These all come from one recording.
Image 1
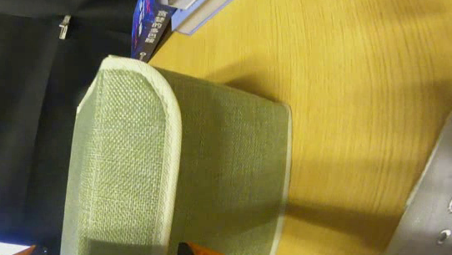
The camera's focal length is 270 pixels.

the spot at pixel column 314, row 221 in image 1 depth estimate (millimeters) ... 224
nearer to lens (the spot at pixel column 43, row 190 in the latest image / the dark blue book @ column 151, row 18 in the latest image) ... dark blue book @ column 151, row 18 in the latest image
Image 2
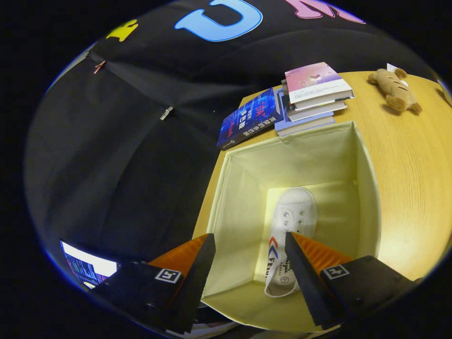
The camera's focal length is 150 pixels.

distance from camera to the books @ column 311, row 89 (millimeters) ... 285
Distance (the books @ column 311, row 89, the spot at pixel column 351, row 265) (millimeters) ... 396
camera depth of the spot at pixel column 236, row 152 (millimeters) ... 237
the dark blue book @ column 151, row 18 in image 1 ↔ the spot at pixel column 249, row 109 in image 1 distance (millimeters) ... 323
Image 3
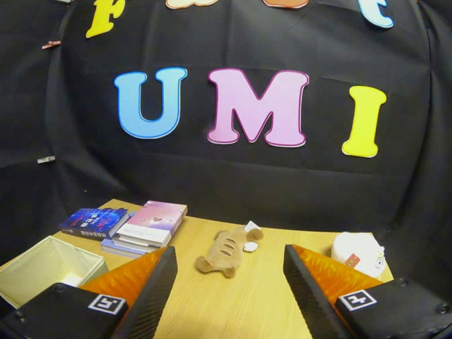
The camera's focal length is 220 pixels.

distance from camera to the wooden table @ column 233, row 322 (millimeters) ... 378
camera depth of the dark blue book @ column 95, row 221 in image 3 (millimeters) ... 682
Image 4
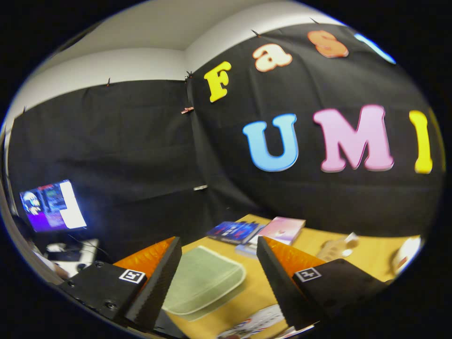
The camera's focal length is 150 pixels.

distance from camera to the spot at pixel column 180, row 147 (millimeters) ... 1221
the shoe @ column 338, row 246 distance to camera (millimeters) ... 387
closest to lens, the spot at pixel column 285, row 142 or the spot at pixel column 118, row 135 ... spot at pixel column 285, row 142
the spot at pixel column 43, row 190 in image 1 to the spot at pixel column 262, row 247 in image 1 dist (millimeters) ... 950
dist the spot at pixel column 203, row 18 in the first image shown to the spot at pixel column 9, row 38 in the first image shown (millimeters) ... 912
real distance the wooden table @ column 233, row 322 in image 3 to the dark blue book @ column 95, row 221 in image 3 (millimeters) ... 601
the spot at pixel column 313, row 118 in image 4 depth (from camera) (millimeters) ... 608
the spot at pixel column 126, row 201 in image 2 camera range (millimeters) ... 680
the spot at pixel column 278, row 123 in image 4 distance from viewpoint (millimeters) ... 758
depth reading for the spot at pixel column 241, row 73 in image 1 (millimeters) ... 338
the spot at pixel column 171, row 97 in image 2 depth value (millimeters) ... 824
